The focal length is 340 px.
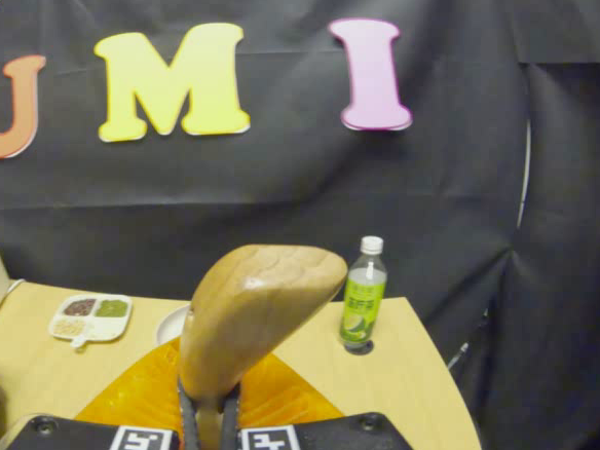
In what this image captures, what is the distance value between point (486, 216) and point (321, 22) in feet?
2.24

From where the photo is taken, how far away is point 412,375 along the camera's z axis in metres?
0.46

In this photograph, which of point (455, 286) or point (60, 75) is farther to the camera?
point (455, 286)

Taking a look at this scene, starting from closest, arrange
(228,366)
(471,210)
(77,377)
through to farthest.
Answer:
(228,366), (77,377), (471,210)

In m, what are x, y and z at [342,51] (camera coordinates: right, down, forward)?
(0.126, -0.436, 0.658)

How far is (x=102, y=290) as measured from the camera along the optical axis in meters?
0.75

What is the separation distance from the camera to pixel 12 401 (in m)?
0.29

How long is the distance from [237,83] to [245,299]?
700 mm

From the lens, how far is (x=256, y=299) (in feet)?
0.24

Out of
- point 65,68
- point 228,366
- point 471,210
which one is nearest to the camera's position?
point 228,366

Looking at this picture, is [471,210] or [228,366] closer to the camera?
[228,366]

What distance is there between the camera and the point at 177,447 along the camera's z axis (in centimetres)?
6.0

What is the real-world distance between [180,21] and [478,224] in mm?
935

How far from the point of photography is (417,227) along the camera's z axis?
796 mm

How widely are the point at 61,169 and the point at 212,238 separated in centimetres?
42.1

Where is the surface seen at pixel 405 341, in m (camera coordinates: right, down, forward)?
(0.203, 0.233, 0.544)

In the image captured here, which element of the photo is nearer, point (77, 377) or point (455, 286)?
point (77, 377)

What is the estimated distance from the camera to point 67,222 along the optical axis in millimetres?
665

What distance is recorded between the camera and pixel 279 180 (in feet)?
2.39

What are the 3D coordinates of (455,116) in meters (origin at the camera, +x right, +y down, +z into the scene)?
(0.410, -0.286, 0.721)

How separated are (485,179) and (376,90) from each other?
15.14 inches

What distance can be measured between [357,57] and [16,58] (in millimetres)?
831

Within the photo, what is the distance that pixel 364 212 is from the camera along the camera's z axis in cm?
77.3
